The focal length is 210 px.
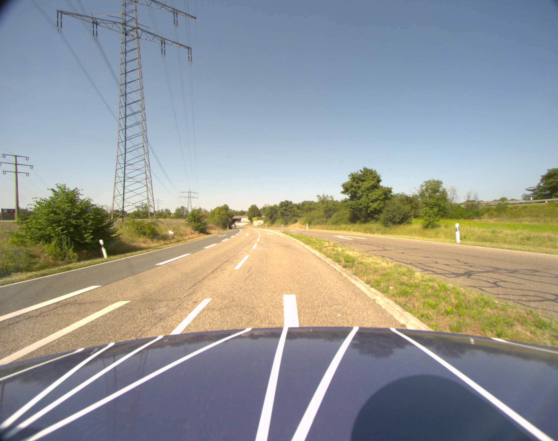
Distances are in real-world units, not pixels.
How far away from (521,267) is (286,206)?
63.2 metres

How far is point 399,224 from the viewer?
23569mm

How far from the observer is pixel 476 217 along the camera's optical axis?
127ft

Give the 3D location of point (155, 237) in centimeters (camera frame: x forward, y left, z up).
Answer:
(2137, 1232, -176)

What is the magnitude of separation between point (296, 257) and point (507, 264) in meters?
7.70

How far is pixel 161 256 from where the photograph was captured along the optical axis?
1206cm

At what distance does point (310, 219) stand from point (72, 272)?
42.5 meters

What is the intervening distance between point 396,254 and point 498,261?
343 cm

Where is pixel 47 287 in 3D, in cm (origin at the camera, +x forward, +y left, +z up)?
(658, 703, -203)

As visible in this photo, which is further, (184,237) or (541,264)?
(184,237)

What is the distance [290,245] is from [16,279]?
12611 mm

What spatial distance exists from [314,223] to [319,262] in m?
38.1

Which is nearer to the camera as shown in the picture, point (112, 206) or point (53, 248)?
point (53, 248)

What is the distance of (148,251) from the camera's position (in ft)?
47.3

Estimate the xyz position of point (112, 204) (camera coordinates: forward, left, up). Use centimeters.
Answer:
(4084, 3148, 303)

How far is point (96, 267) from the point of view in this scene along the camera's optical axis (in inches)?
386

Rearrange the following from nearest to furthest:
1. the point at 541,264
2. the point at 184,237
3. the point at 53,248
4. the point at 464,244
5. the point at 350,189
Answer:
the point at 541,264, the point at 53,248, the point at 464,244, the point at 184,237, the point at 350,189

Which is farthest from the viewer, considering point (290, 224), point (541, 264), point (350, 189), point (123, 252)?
point (290, 224)

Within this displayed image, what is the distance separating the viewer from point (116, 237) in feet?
47.3

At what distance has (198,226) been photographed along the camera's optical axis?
1414 inches

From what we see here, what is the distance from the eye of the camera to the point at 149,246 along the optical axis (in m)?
18.4

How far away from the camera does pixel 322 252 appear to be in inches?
400
